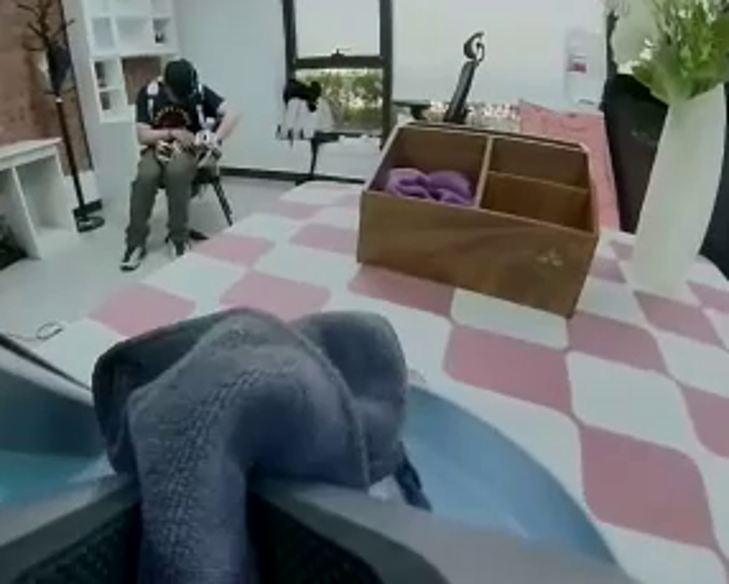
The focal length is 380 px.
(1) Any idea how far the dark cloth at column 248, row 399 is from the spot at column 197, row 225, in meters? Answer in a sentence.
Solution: As the crow flies, the dark cloth at column 248, row 399 to the spot at column 197, row 225 is 2.51 m.
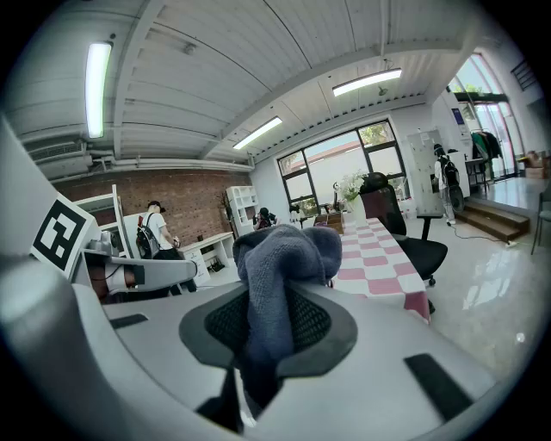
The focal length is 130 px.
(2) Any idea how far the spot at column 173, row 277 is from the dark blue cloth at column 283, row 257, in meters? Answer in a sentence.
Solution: As the crow flies, the spot at column 173, row 277 to the dark blue cloth at column 283, row 257 is 0.13 m.
